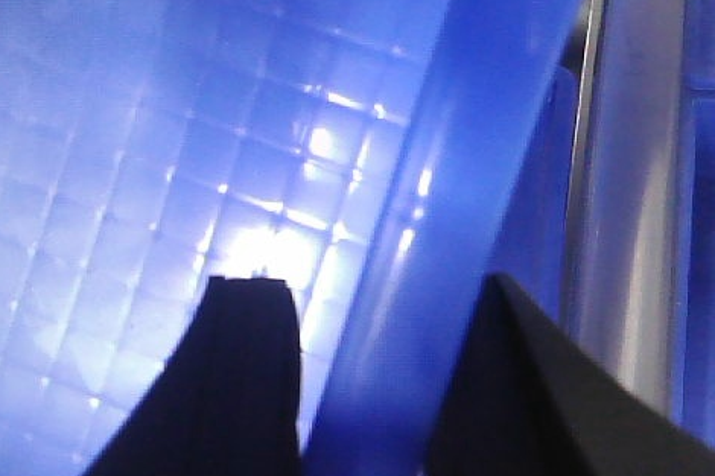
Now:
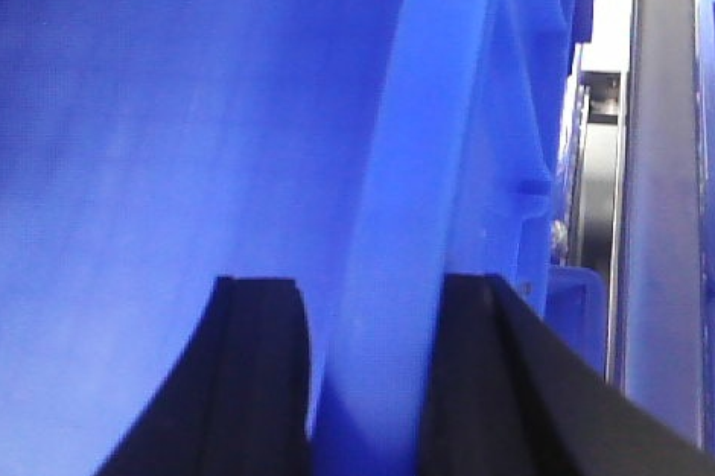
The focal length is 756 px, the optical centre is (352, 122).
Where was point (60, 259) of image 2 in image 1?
[7, 20]
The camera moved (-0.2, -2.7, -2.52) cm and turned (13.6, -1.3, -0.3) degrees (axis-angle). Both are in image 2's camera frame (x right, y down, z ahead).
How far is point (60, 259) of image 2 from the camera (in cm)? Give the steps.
Same point in image 1: (7, 20)
Lens distortion: small
Without the rotation = (7, 20) rotated by (-13.6, 1.3, 0.3) degrees = (29, 199)
Shift in y = 199 - 259 = -60 px
Pixels from centre = 199 - 122 = 77 px
Depth = (focal length · move down - pixels from centre · move ahead) / shift = (756 · (-2.7) - 77 · (-2.52)) / (-60) = (-2041.2 - (-194.04)) / (-60) = -1847.16 / (-60) = 30.8 cm
